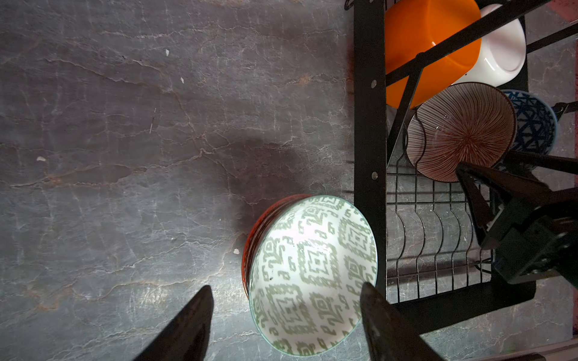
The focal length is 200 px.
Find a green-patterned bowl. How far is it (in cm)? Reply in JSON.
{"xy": [313, 275], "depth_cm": 20.6}
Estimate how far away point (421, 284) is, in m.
0.302
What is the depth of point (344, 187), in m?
0.274
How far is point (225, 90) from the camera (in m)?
0.228
